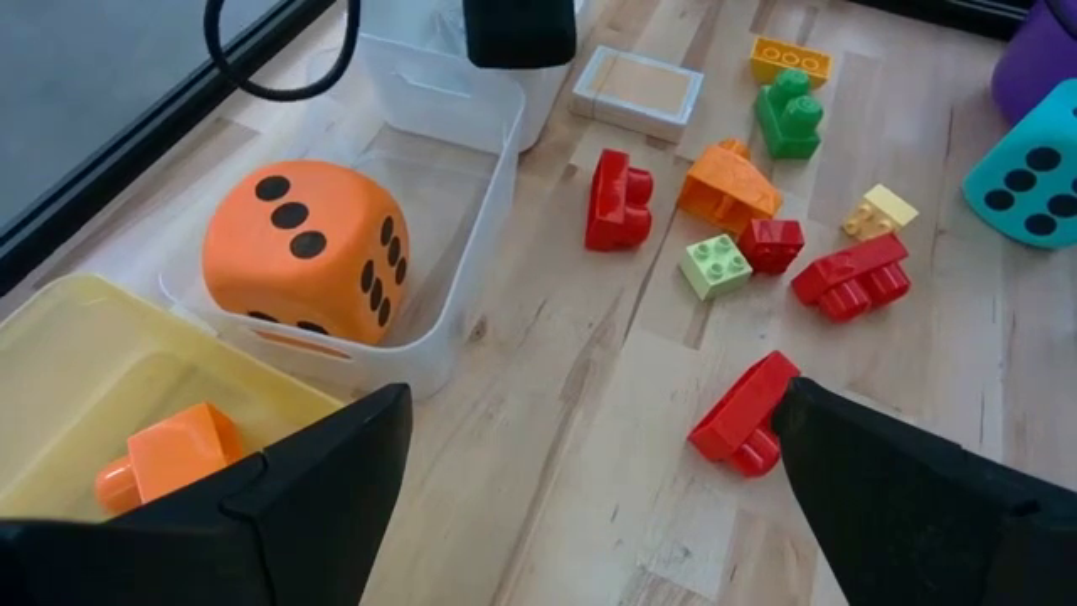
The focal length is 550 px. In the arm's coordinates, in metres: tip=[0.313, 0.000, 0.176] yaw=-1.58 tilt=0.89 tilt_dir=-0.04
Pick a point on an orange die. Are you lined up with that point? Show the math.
Orange die: at (303, 249)
Going straight down, the gripper lands at: (548, 540)
Offset right in the image ≈ -0.119 m
Offset up in the image ≈ 0.114 m
Image right, in the arm's axes = (cos(yaw), sin(yaw)) = (cos(-1.58), sin(-1.58)) = (-0.009, -1.000)
Image up, in the arm's axes = (-sin(yaw), cos(yaw)) = (1.000, -0.009)
Move = offset right * image right + offset up * image up = -0.119 * (-0.009, -1.000) + 0.114 * (1.000, -0.009) = (0.115, 0.118) m
Target = tip + move = (0.313, 0.000) + (0.115, 0.118) = (0.428, 0.118) m
Distance to move = sqrt(0.115^2 + 0.118^2) = 0.165 m
Lined up (within 0.02 m)? 0.165 >= 0.02, so no
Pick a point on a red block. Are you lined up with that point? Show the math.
Red block: at (748, 409)
Going straight down, the gripper lands at: (548, 540)
Offset right in the image ≈ 0.102 m
Offset up in the image ≈ 0.060 m
Image right, in the arm's axes = (cos(yaw), sin(yaw)) = (cos(-1.58), sin(-1.58)) = (-0.009, -1.000)
Image up, in the arm's axes = (-sin(yaw), cos(yaw)) = (1.000, -0.009)
Move = offset right * image right + offset up * image up = 0.102 * (-0.009, -1.000) + 0.060 * (1.000, -0.009) = (0.059, -0.103) m
Target = tip + move = (0.313, 0.000) + (0.059, -0.103) = (0.372, -0.103) m
Distance to move = sqrt(0.059^2 + (-0.103)^2) = 0.119 m
Lined up (within 0.02 m)? 0.119 >= 0.02, so no
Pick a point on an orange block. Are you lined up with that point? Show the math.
Orange block: at (169, 458)
Going straight down, the gripper lands at: (548, 540)
Offset right in the image ≈ -0.182 m
Offset up in the image ≈ 0.029 m
Image right, in the arm's axes = (cos(yaw), sin(yaw)) = (cos(-1.58), sin(-1.58)) = (-0.009, -1.000)
Image up, in the arm's axes = (-sin(yaw), cos(yaw)) = (1.000, -0.009)
Move = offset right * image right + offset up * image up = -0.182 * (-0.009, -1.000) + 0.029 * (1.000, -0.009) = (0.031, 0.182) m
Target = tip + move = (0.313, 0.000) + (0.031, 0.182) = (0.344, 0.182) m
Distance to move = sqrt(0.031^2 + 0.182^2) = 0.185 m
Lined up (within 0.02 m)? 0.185 >= 0.02, so no
